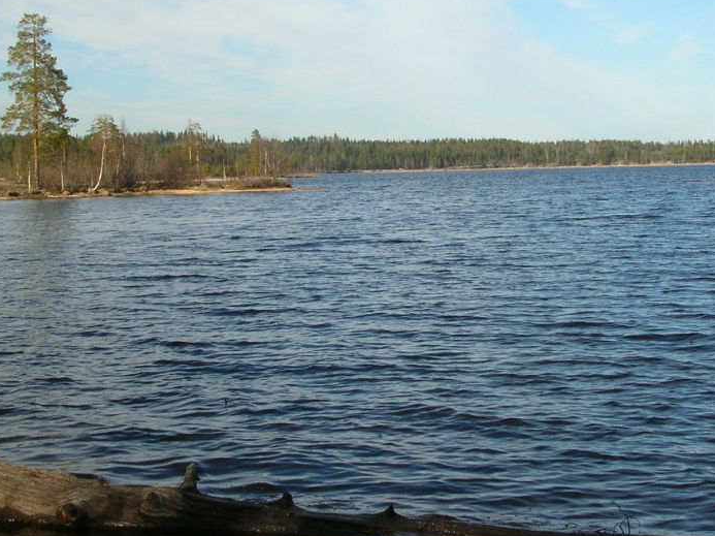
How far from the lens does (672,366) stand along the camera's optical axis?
53.9ft

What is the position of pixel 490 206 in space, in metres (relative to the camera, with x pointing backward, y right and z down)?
(-78.18, 12.42, -5.78)

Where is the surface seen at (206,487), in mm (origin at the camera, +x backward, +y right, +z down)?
(-10706, -1863, 2716)

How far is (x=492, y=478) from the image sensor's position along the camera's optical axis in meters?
10.9

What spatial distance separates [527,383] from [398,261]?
1958 centimetres

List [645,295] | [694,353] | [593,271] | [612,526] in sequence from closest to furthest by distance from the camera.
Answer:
[612,526]
[694,353]
[645,295]
[593,271]

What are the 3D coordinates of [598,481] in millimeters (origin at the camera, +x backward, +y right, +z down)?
(-10688, 3026, 2664)

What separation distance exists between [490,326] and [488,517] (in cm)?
1113

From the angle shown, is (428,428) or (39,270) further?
(39,270)

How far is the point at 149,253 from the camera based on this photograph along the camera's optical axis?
39584mm

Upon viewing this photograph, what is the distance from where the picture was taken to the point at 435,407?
1407 centimetres

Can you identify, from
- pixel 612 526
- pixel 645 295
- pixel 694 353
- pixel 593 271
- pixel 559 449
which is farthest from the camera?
pixel 593 271

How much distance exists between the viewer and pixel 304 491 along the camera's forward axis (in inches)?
418

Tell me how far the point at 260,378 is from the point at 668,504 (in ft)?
27.5

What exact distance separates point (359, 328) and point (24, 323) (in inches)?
346

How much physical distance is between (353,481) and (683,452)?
4568 millimetres

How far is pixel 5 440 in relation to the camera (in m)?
12.5

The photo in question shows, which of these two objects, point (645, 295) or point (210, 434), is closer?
point (210, 434)

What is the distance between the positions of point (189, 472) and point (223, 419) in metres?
4.71

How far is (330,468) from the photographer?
1137 centimetres

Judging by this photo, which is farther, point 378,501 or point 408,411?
point 408,411

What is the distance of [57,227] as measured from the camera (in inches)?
2168

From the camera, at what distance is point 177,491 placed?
354 inches
